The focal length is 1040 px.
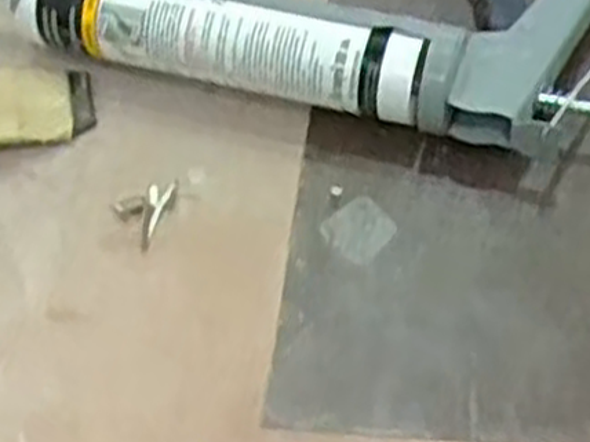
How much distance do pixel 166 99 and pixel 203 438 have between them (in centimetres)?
18.5

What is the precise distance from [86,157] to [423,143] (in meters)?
0.17

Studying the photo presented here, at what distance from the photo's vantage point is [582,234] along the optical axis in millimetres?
474

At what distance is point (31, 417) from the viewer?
0.46 metres

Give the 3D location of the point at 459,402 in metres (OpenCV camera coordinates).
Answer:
(0.070, 0.078, 0.441)

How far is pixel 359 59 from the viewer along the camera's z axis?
48.3cm

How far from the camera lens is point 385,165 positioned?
0.51m

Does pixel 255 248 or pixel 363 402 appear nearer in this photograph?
pixel 363 402

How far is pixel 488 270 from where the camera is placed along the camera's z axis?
47.2 cm

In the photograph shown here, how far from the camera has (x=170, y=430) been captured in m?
0.45

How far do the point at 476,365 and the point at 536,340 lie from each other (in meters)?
0.03

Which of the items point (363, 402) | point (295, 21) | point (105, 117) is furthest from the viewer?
point (105, 117)

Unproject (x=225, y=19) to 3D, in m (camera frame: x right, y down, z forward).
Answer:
(-0.034, -0.098, 0.506)

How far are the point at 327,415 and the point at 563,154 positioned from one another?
0.561ft

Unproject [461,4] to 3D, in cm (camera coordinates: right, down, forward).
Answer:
(8.9, -11.6, 54.8)

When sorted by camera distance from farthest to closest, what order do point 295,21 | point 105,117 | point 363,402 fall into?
point 105,117, point 295,21, point 363,402

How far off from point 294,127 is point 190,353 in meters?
0.13

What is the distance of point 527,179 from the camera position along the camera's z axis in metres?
0.49

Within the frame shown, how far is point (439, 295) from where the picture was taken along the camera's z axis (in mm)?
466

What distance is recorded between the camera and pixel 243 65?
0.51m

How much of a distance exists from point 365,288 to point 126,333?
111 mm

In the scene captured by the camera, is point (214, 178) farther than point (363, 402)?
Yes

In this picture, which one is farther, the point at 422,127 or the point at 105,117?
the point at 105,117
